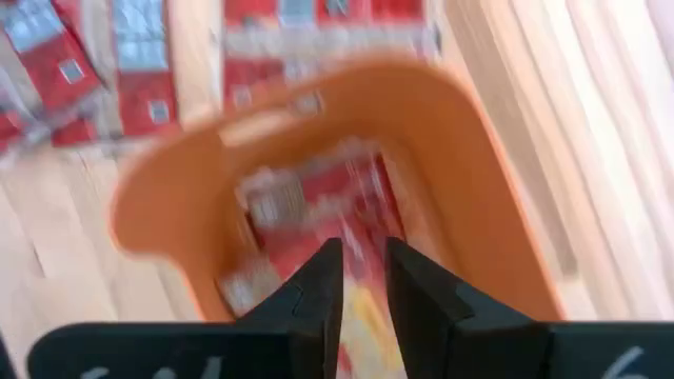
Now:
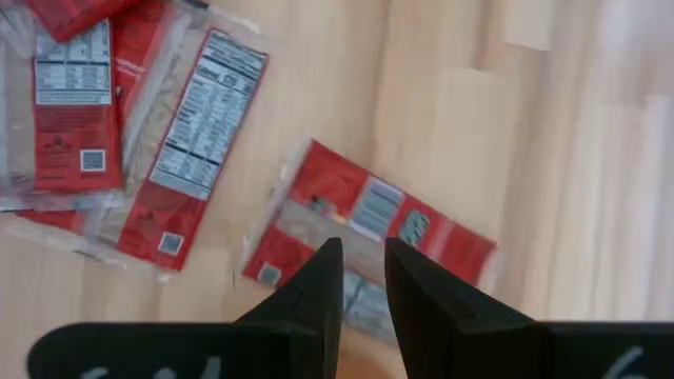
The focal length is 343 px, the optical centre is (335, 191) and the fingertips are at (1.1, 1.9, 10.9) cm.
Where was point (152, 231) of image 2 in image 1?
[142, 109]
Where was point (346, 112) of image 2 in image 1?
out of view
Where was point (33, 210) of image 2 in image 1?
[56, 132]
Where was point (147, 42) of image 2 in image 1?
out of view
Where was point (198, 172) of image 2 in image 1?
[151, 51]
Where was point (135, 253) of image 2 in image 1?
[140, 132]
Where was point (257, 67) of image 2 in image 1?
out of view
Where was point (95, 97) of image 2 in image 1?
[51, 28]
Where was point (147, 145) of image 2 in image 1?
[105, 46]
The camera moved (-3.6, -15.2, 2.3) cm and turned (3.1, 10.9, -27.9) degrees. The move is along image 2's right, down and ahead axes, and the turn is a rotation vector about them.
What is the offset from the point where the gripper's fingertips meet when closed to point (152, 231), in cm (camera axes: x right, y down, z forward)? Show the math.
In image 1: (142, 109)
Lens distortion: small
With the camera's turn undone = (142, 109) rotated by (-3.1, -10.9, 27.9) degrees = (119, 14)
Shift in y = 14 - 231 = -217 px
Pixels from centre = 14 - 191 = -177 px
Depth = (focal length · move down - pixels from centre · move ahead) / shift = (343 · (-15.2) - (-177) · 2.3) / (-217) = (-5213.6 - (-407.1)) / (-217) = -4806.5 / (-217) = 22.1 cm
Right of the camera = (x - centre x) · depth / focal length = (152 - 335) · 22.1 / 343 = -11.8 cm
Down from the camera = (y - centre y) · depth / focal length = (231 - 191) · 22.1 / 343 = 2.6 cm
Offset = (right, down, depth) - fingertips = (-11.8, 2.6, 22.1) - (1.1, 1.9, 10.9) = (-12.9, 0.7, 11.2) cm
Between the fingers? no
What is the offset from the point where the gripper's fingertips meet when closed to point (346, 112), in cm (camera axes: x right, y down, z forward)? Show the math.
In image 1: out of view, so can't triangulate
Depth by eye ≈ 25.1 cm
Right of the camera = (x - centre x) · depth / focal length = (346 - 335) · 25.1 / 343 = 0.8 cm
Down from the camera = (y - centre y) · depth / focal length = (112 - 191) · 25.1 / 343 = -5.8 cm
Offset = (right, down, depth) - fingertips = (0.8, -5.8, 25.1) - (1.1, 1.9, 10.9) = (-0.3, -7.7, 14.2) cm
Between the fingers? no
